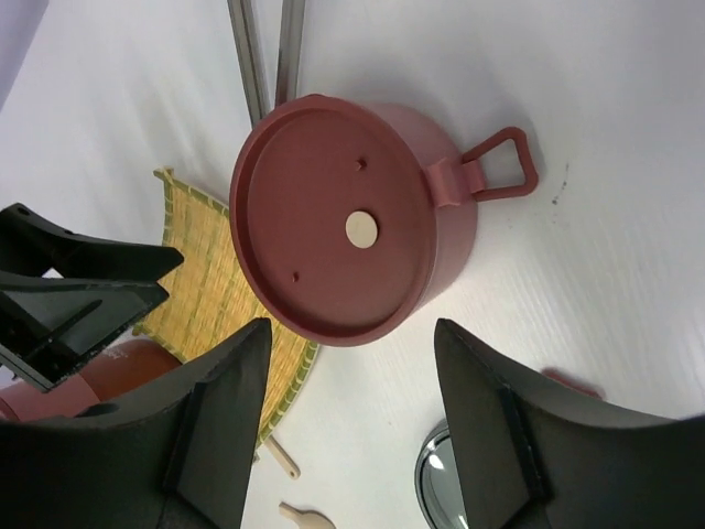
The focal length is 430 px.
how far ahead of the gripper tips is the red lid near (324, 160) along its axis Looks like 4.9 in.
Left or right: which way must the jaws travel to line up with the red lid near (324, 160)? I'd say left.
